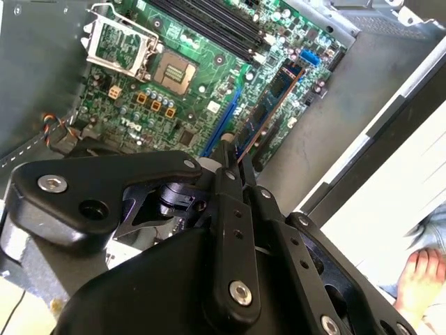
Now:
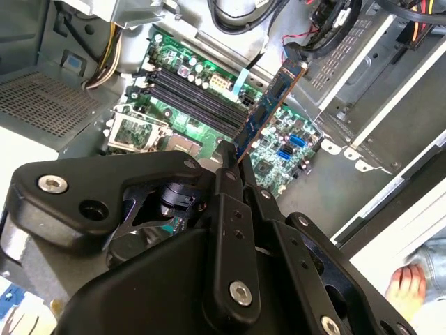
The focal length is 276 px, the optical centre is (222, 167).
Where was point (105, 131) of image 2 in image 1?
[83, 40]
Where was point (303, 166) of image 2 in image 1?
[317, 89]
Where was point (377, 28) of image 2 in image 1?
out of view
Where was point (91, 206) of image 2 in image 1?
on the gripper
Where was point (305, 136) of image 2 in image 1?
[319, 51]
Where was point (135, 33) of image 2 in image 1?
out of view
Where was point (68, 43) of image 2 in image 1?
out of view
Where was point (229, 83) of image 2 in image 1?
out of view
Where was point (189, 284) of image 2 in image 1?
on the gripper
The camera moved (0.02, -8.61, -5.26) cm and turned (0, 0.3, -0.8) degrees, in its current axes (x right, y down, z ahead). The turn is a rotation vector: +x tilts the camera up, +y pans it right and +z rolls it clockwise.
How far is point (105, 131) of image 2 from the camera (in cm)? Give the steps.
Same point in image 1: (83, 40)
Lens distortion: small
Without the rotation = (83, 40) rotated by (0, -0.3, 0.8) degrees = (83, 38)
Disparity in y = 38 − 131 = -93 px
Pixels from centre = 38 − 167 = -129 px
Depth = (focal length × move down − pixels from centre × move ahead) / disparity = (276 × (-8.61) − (-129) × (-5.26)) / (-93) = (-2376.36 − 678.54) / (-93) = -3054.9 / (-93) = 32.8 cm
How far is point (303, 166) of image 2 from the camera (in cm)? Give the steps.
Same point in image 1: (317, 89)
Lens distortion: small
Without the rotation = (317, 89) rotated by (0, -0.3, 0.8) degrees = (316, 90)
Disparity in y = 90 − 166 = -76 px
Pixels from centre = 90 − 167 = -77 px
Depth = (focal length × move down − pixels from centre × move ahead) / disparity = (276 × (-8.61) − (-77) × (-5.26)) / (-76) = (-2376.36 − 405.02) / (-76) = -2781.38 / (-76) = 36.6 cm
